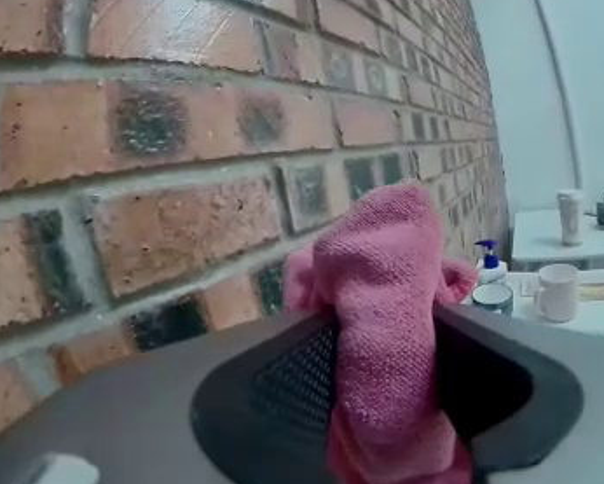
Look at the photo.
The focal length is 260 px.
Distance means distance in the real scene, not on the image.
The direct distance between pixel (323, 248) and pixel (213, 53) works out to 14.9 centimetres.
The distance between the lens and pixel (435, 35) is 42.2 centimetres.
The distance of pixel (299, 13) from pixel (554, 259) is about 92.8 centimetres.
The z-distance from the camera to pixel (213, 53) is 14.8 centimetres.
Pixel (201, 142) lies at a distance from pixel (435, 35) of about 59.4 centimetres.
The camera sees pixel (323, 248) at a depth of 9.9 centimetres.
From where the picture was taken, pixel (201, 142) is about 15.5 centimetres away.
